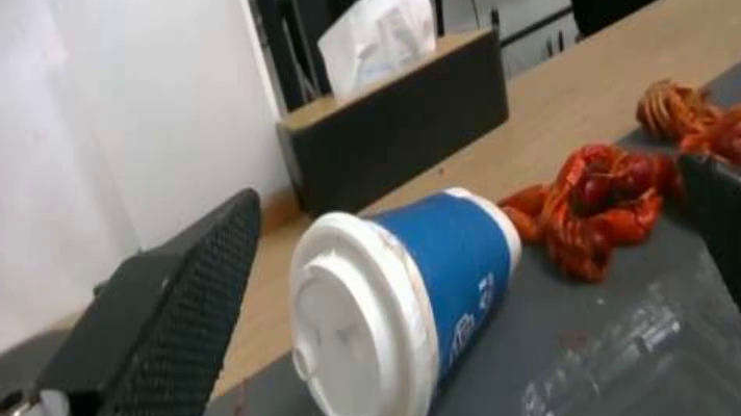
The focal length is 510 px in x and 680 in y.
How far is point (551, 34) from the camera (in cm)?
324.3
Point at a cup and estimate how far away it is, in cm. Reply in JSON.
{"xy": [398, 310], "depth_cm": 21.3}
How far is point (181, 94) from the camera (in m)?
0.476
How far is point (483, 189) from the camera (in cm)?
44.7
